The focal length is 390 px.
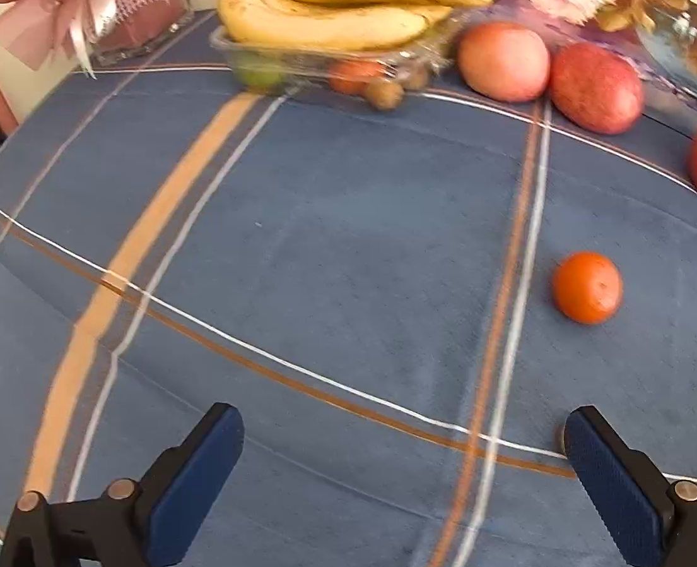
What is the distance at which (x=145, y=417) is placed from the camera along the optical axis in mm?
169

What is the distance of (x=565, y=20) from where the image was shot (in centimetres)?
22.8

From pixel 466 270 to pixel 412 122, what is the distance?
119mm

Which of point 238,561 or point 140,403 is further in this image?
point 140,403

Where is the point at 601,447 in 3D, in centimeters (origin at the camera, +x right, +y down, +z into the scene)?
(6.2, 4.1, 7.5)

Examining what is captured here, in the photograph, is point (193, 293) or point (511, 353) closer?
point (511, 353)

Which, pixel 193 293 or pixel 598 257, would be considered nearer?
pixel 598 257

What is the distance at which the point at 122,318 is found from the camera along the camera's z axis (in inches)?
7.73

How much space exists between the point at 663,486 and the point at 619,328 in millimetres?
134

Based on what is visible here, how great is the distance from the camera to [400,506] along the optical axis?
0.142 metres

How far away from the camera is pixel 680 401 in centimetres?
14.0

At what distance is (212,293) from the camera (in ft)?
0.648

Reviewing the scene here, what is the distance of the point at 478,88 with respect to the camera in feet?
0.824

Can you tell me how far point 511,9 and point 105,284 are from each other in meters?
0.365

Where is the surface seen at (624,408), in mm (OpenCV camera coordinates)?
(132, 62, 146)

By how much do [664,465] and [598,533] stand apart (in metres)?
0.050

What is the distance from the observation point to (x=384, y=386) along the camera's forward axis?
167 mm
